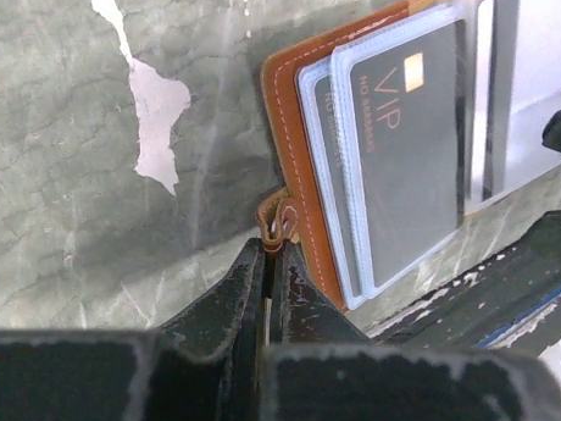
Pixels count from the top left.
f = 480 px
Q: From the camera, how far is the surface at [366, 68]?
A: Around 130 mm.
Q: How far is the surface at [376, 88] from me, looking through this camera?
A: Around 134 mm.
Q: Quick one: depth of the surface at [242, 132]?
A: Around 146 mm.
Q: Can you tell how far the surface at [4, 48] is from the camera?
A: Around 108 mm.
